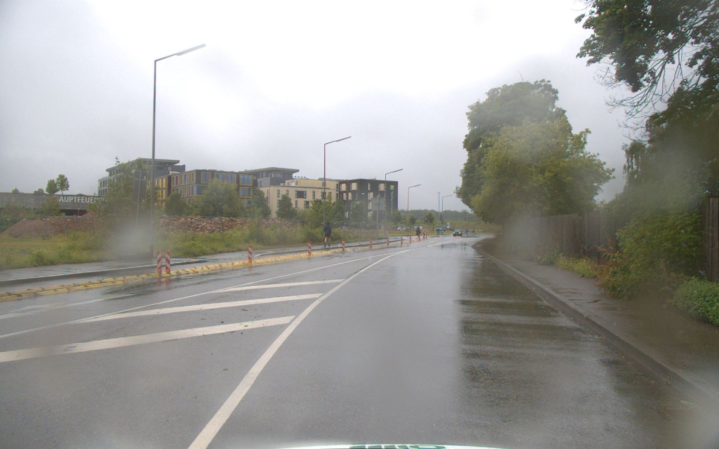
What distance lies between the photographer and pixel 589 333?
933 centimetres

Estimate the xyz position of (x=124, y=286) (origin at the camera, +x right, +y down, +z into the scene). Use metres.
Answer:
(-6.30, 1.63, 15.86)

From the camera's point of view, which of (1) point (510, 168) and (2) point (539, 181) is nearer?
(2) point (539, 181)

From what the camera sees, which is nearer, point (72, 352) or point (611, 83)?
point (72, 352)

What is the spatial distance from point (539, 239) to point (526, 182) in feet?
30.1

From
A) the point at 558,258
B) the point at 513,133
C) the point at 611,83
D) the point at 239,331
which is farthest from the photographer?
the point at 513,133

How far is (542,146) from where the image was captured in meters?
39.2

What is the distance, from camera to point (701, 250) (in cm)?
1204

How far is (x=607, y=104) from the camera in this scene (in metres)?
25.6

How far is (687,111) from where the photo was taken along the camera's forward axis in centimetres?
2468

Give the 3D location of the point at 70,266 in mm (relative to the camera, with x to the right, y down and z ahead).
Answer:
(-10151, 1491, 20859)

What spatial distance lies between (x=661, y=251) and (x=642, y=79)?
16829 mm

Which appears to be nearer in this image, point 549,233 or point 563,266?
point 563,266

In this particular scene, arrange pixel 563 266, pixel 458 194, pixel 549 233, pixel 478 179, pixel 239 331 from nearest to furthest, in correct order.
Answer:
pixel 239 331, pixel 563 266, pixel 549 233, pixel 478 179, pixel 458 194

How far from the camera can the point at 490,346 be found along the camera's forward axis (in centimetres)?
814

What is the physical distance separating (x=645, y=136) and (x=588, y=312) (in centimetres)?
1644

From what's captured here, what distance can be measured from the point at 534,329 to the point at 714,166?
6110mm

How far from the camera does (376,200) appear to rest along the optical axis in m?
73.7

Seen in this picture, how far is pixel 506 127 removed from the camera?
4219cm

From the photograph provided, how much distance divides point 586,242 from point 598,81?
836 centimetres

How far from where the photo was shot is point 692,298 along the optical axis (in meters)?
10.3

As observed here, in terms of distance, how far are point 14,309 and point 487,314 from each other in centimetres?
911

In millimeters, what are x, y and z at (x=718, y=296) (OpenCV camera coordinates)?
(5624, 1157, 9637)
